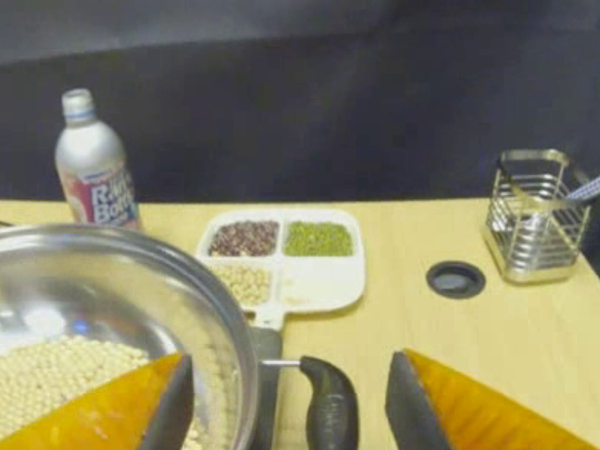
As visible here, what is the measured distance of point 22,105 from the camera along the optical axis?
62.0 centimetres

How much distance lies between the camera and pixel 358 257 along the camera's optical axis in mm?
447

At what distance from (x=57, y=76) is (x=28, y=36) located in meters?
0.081

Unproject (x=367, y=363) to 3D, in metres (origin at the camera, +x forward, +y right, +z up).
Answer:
(0.345, 0.049, -0.115)

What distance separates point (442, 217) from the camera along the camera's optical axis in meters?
0.517

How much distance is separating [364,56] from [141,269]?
0.438 metres

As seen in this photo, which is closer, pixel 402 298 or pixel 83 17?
pixel 402 298

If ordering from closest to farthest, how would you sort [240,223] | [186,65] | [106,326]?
[106,326]
[240,223]
[186,65]

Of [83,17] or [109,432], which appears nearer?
[109,432]

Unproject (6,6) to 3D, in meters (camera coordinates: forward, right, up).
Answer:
(0.530, -0.412, 0.332)

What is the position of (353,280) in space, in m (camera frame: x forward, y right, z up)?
(0.419, 0.046, -0.054)

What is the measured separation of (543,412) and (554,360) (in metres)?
0.055

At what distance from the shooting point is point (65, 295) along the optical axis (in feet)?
0.959

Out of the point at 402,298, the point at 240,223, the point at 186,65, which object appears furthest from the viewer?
the point at 186,65

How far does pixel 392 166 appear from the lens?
0.661 meters

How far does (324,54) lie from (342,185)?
0.208 meters

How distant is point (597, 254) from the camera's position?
70.4 centimetres

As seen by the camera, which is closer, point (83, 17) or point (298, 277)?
point (298, 277)

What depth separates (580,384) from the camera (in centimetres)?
29.8

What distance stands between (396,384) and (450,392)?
0.021 m

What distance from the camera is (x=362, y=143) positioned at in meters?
0.644

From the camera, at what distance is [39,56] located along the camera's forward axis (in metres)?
0.581

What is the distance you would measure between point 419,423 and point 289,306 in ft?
0.944
